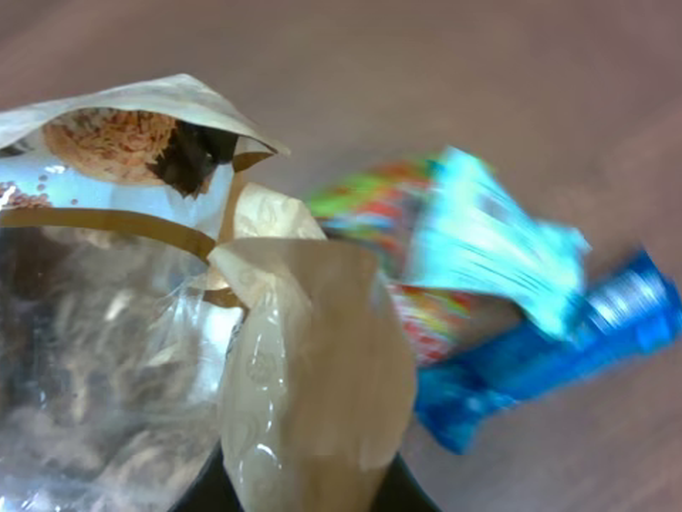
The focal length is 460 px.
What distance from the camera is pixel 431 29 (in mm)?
360

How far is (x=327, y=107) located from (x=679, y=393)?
0.311m

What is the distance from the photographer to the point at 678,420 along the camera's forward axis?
1.030ft

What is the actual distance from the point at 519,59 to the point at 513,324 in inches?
7.79

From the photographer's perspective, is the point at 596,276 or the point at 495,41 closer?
the point at 596,276

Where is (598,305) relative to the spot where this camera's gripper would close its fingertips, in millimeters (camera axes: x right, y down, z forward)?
(177, -2, 221)

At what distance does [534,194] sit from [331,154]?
0.149 metres

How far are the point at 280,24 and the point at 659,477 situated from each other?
1.368 feet

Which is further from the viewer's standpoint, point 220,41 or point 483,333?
point 220,41

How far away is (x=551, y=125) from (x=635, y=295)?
0.130 m

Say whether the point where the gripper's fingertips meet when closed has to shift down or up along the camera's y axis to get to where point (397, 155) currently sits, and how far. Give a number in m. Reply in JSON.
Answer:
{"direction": "up", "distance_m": 0.109}

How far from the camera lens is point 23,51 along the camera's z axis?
14.58 inches

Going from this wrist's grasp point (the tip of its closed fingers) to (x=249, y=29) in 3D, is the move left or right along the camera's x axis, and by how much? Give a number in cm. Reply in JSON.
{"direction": "left", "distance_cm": 6.7}

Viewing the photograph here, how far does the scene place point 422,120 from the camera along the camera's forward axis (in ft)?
1.147

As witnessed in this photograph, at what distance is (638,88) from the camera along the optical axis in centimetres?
34.7

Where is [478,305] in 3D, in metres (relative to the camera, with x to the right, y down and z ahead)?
(0.094, 0.034, 0.325)

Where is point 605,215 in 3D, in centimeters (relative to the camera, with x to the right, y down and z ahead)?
(18.4, -2.8, 33.4)

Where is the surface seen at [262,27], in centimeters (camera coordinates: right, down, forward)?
(-6.4, -18.4, 36.6)

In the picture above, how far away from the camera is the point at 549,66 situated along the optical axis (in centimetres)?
35.2

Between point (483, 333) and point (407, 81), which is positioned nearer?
point (483, 333)

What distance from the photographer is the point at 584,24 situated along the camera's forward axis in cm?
35.6

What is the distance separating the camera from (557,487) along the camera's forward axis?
0.310 meters

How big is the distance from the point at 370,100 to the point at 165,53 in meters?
0.173

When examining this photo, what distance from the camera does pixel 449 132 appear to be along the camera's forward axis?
348 mm

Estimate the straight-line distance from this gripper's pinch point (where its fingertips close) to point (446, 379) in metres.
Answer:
0.242
